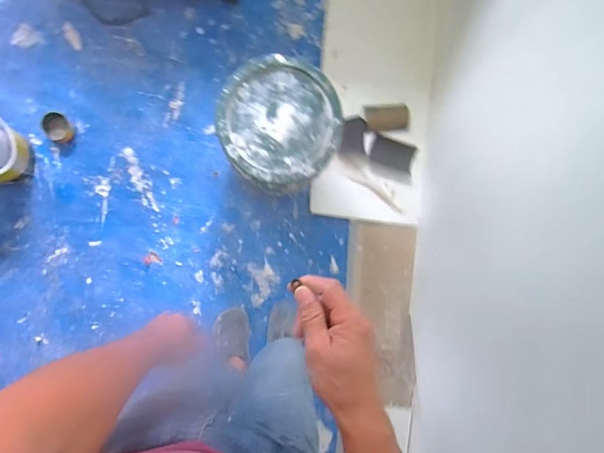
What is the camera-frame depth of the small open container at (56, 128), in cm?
123.6
